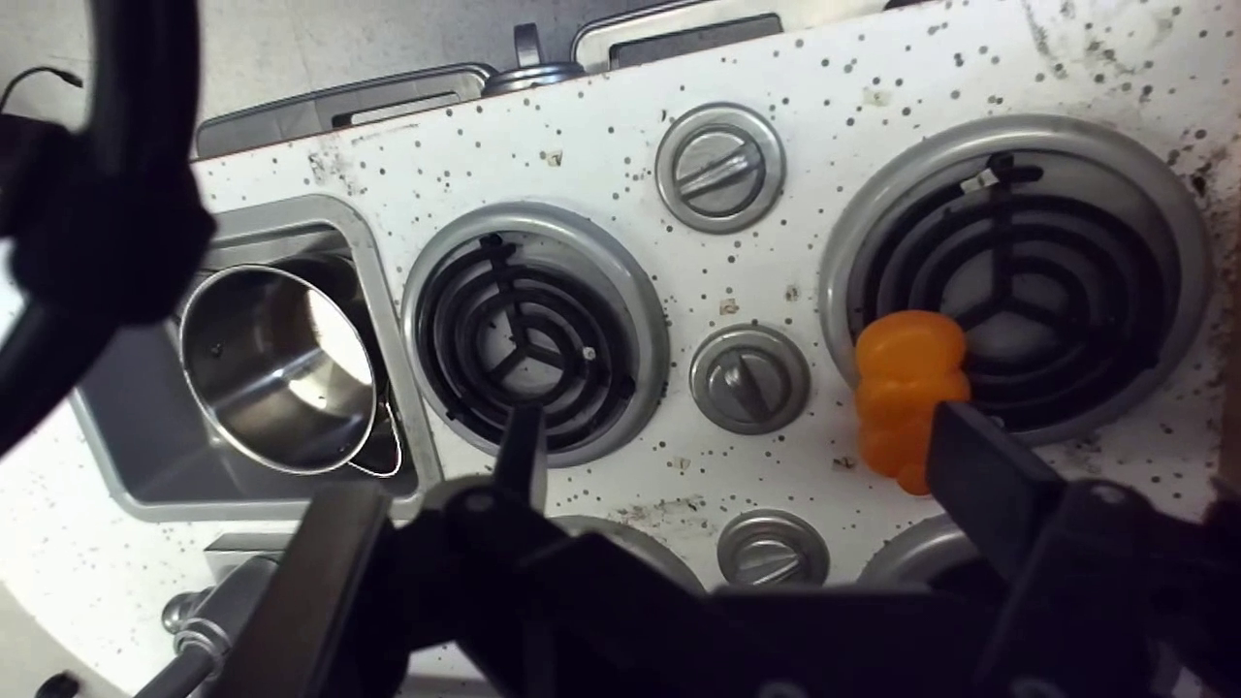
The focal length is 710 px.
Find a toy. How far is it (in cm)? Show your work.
Location: (910, 399)
Edges: (913, 310), (913, 494)
Size in the image = 494 - 310 = 184 px
True size ~ 7.7 cm
Distance from the camera = focal length * true size / size in the image = 710 * 7.7 / 184 = 29.7 cm
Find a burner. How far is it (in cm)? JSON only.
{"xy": [1028, 280], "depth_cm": 28.8}
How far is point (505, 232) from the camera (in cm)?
34.8
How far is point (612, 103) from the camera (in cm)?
32.1
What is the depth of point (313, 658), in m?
0.08
